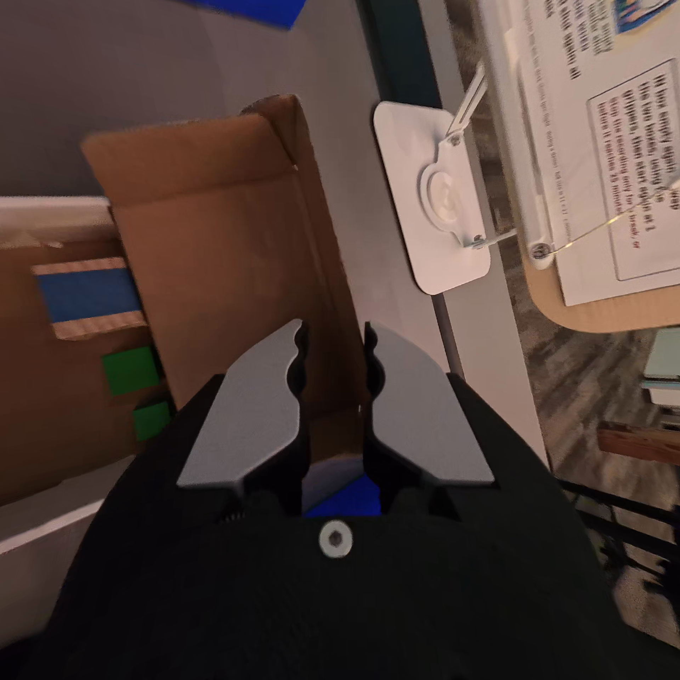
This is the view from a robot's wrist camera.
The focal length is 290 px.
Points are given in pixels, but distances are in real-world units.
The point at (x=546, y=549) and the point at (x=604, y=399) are 337.7 cm apart.
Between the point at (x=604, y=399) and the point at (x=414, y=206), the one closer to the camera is the point at (x=414, y=206).
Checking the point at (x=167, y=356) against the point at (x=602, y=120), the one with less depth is the point at (x=167, y=356).
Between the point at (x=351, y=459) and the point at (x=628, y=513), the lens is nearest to the point at (x=351, y=459).
